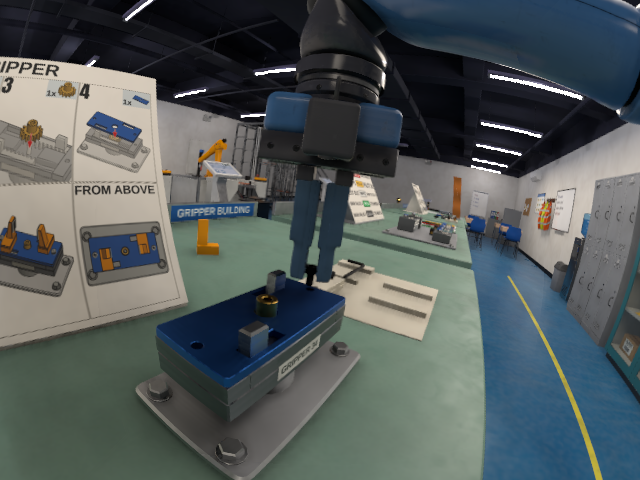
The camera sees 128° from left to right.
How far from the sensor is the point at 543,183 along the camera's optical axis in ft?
20.35

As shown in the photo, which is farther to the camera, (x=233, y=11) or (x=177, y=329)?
(x=233, y=11)

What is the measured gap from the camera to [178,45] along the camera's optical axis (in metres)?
3.17

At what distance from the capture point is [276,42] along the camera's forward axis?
4.02 metres

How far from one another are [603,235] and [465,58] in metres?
2.78

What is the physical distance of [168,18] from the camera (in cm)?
300.6

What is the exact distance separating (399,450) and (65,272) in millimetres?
295

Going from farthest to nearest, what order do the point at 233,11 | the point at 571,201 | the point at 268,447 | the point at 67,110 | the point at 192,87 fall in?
the point at 192,87 → the point at 571,201 → the point at 233,11 → the point at 67,110 → the point at 268,447

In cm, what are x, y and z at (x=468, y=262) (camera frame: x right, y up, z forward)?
(42.1, -6.4, 73.8)

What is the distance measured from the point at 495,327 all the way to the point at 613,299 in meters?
1.40

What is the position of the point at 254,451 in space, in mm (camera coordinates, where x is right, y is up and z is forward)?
(-35, -113, 122)

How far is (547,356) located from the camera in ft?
5.58

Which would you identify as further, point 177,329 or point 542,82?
point 542,82

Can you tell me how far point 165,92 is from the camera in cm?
631.5

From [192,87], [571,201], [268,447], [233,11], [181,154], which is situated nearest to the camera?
[268,447]

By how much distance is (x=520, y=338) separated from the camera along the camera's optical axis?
2.02m

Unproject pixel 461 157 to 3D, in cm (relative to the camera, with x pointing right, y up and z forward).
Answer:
(557.2, 324.8, 1004.0)

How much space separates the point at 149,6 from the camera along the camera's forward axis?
2570 millimetres

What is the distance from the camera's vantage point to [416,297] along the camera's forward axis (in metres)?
0.41

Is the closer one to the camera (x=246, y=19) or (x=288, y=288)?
(x=288, y=288)

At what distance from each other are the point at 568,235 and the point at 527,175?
5456 mm

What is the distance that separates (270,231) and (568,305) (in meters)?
4.16

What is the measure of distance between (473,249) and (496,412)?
622.2cm
